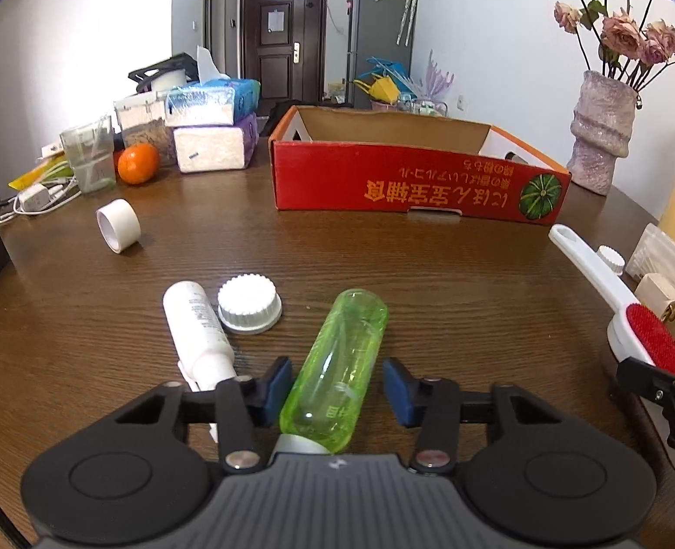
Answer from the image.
closer: the spot at [115, 262] or the green bottle seen at [337, 364] - the green bottle seen at [337, 364]
red box pixel - [411, 181]
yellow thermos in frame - false
white bottle position in the image - [197, 325]
the spot at [422, 66] camera depth - 218.4 cm
